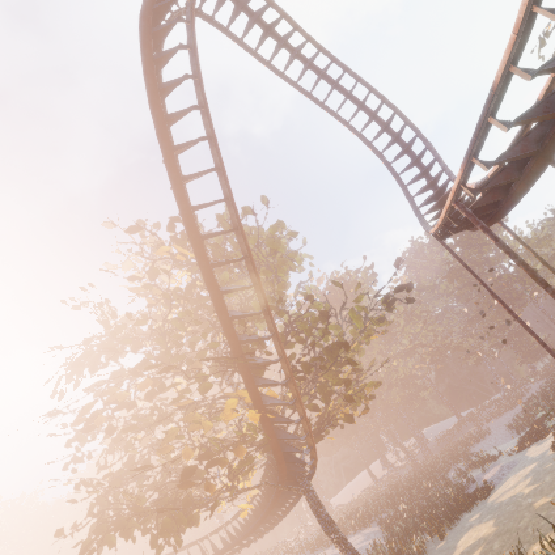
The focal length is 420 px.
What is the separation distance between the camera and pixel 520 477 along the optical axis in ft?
76.8

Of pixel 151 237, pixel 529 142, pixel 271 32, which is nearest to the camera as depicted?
pixel 529 142

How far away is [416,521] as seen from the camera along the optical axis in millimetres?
28666

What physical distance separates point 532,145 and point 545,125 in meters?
0.57

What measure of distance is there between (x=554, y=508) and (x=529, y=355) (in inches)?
2131

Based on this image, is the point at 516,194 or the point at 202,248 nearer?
the point at 516,194

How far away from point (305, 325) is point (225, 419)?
413 centimetres

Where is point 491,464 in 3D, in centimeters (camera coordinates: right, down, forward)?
(1778, 1547, 3291)

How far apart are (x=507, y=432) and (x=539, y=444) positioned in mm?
20339

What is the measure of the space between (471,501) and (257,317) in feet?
66.7

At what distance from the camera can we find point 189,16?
1260cm

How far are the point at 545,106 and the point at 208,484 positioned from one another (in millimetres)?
13720

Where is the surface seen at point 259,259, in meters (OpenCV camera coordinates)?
(-0.74, -0.82, 19.80)

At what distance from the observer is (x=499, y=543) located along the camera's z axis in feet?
55.8

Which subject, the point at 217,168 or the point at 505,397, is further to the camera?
the point at 505,397

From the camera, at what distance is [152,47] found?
1278 cm

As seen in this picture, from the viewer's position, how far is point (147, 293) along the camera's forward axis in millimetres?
24952

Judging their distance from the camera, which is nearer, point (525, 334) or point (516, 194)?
point (516, 194)

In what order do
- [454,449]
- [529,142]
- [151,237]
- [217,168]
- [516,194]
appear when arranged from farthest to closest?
[454,449]
[151,237]
[217,168]
[516,194]
[529,142]

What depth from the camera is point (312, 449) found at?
645 inches

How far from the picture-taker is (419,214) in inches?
704

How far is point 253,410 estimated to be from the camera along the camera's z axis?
14611 mm

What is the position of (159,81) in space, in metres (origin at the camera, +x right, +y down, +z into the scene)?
(-3.73, -6.30, 14.00)
